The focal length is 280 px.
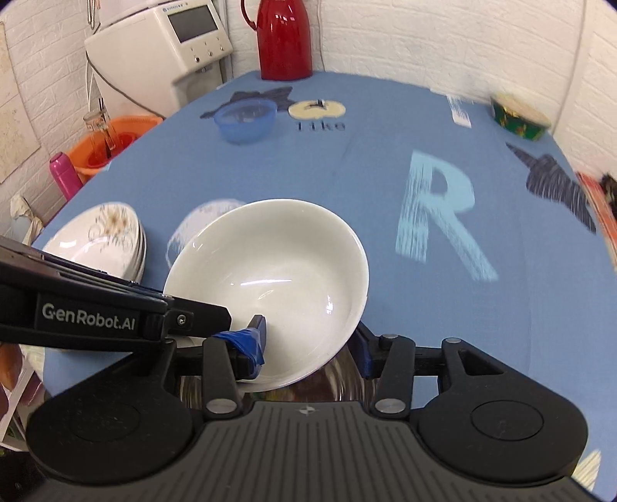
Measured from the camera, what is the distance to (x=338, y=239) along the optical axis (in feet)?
0.455

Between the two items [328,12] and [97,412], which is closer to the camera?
[97,412]

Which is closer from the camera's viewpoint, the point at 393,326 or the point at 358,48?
the point at 393,326

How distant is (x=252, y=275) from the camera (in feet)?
0.549

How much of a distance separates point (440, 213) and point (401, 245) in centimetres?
7.6

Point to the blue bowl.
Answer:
[246,120]

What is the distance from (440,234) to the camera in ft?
0.954

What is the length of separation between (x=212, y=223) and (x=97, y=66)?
3.214 ft

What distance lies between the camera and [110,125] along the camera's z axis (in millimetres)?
645

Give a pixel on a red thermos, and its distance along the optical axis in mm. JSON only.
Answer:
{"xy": [285, 39], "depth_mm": 559}

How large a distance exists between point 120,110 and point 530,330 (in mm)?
1142

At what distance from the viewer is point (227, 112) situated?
1.405 ft

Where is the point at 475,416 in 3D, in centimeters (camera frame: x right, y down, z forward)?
(3.6, 3.5, 4.6)

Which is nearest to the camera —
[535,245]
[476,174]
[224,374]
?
[224,374]

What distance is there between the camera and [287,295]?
6.22 inches

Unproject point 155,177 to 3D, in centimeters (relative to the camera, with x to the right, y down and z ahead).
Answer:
(-23.2, -11.3, 38.4)

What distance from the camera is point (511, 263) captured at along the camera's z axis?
0.261 metres

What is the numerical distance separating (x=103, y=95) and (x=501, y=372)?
1.147 m

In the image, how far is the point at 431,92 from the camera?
58.9 centimetres
